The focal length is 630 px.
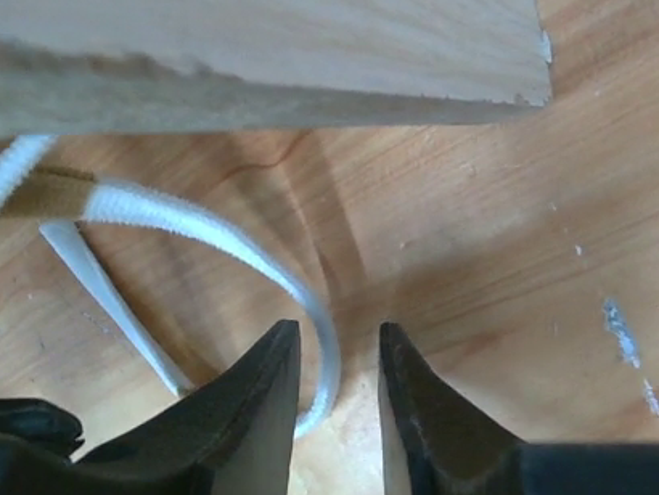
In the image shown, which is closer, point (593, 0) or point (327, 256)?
point (593, 0)

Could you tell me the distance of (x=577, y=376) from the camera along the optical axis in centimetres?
12.9

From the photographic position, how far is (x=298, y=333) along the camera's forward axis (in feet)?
0.495

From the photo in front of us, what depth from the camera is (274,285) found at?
16.9 cm

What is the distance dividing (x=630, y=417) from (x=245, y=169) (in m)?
0.110

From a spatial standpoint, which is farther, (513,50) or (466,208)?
(466,208)

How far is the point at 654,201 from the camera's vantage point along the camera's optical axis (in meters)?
0.115

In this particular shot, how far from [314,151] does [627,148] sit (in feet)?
0.236

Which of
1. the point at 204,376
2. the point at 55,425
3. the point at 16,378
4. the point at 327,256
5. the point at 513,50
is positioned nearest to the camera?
the point at 513,50

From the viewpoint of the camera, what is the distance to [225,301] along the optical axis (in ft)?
0.588

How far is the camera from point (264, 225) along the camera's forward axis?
0.547ft

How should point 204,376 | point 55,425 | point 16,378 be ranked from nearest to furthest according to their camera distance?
point 55,425 → point 204,376 → point 16,378

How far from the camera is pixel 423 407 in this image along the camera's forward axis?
92 millimetres

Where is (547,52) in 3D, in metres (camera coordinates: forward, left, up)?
(0.120, -0.043, 0.038)

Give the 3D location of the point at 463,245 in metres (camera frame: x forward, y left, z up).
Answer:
(0.138, -0.030, 0.001)

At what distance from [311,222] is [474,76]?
0.266 ft

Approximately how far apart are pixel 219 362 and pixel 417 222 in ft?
0.254

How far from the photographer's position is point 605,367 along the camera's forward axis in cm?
12.5

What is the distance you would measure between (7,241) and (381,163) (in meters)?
0.155

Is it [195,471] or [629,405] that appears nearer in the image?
[195,471]

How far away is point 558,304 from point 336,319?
56mm

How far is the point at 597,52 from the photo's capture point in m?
0.117

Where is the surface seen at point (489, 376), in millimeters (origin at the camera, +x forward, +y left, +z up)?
(140, -36, -29)
